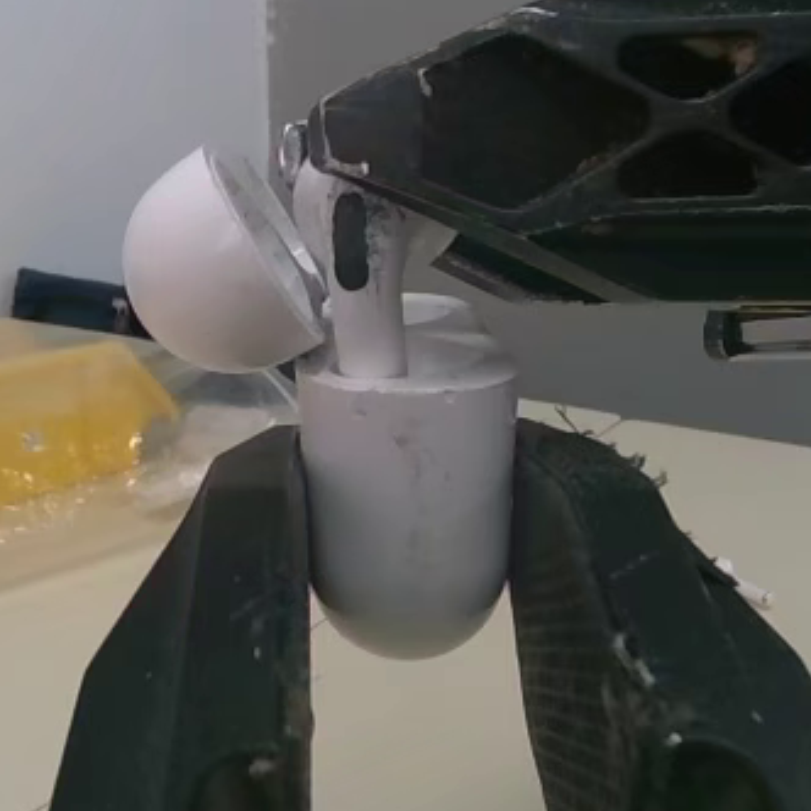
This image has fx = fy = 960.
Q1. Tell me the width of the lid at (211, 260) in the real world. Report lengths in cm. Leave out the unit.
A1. 1.6

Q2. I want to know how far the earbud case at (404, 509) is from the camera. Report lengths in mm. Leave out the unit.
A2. 81

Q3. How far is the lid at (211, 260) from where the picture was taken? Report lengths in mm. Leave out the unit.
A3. 80

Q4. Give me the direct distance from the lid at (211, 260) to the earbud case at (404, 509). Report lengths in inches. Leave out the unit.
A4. 1.0

